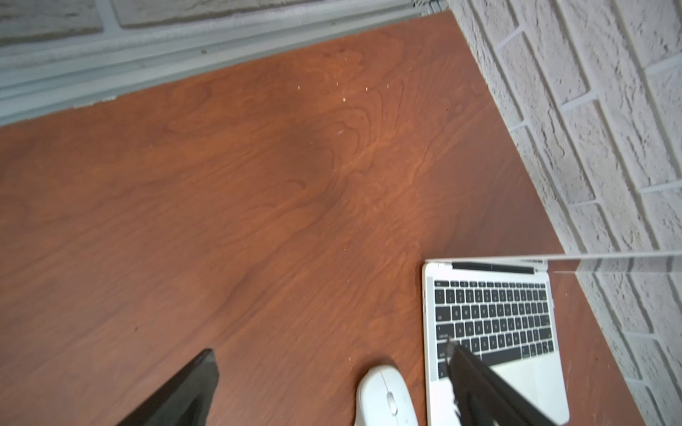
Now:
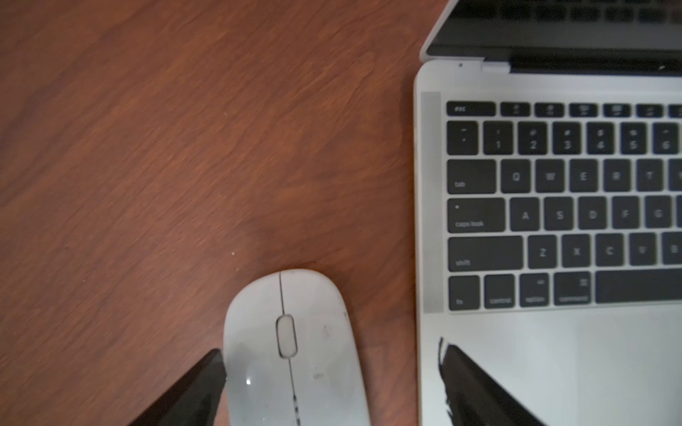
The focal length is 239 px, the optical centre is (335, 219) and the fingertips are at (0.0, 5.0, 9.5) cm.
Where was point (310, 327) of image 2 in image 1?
[399, 397]
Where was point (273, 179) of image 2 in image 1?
[367, 315]
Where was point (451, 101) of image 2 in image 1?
[435, 280]
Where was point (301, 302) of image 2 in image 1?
[393, 384]
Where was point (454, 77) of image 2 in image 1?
[436, 270]
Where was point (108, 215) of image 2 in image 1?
[287, 341]
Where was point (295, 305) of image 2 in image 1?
[391, 386]
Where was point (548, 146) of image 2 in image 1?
[464, 299]
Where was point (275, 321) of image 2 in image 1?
[386, 396]
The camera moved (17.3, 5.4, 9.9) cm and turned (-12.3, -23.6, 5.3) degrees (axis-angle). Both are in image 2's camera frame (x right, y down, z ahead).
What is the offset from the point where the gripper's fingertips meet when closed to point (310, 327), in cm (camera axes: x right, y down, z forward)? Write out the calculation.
Match in image 1: (399, 397)
Lens distortion: small
Corrected for the turn = (399, 397) rotated by (12.3, 23.6, -5.3) degrees = (524, 345)
Shift in x = 524 - 310 = 214 px
Pixels from centre = 524 - 335 = 189 px
Depth = (focal length * move right - pixels from centre * move ahead) / shift = (239 * 17.3 - 189 * 9.9) / 214 = (4134.7 - 1871.1) / 214 = 2263.6 / 214 = 10.6 cm
Right of the camera ~ -1.1 cm
Down from the camera ~ 4.5 cm
From the fingertips = (right, down, depth) - fingertips = (-1.1, 4.5, 10.6) - (0.0, 5.0, 9.5) = (-1.1, -0.5, 1.1) cm
Is that point where the fingertips would close? maybe
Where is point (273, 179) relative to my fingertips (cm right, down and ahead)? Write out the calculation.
Match in image 1: (367, 315)
Lens distortion: small
Corrected for the turn = (367, 315) rotated by (12.3, 23.6, -5.3) degrees = (482, 261)
Shift in x = 482 - 273 = 209 px
Pixels from centre = 482 - 335 = 147 px
Depth = (focal length * move right - pixels from centre * move ahead) / shift = (239 * 17.3 - 147 * 9.9) / 209 = (4134.7 - 1455.3) / 209 = 2679.4 / 209 = 12.8 cm
Right of the camera = (x - centre x) * depth / focal length = (273 - 335) * 12.8 / 239 = -3.3 cm
Down from the camera = (y - centre y) * depth / focal length = (179 - 219) * 12.8 / 239 = -2.1 cm
From the fingertips = (right, down, depth) - fingertips = (-3.3, -2.1, 12.8) - (0.0, 5.0, 9.5) = (-3.3, -7.1, 3.3) cm
Is that point where the fingertips would close? no
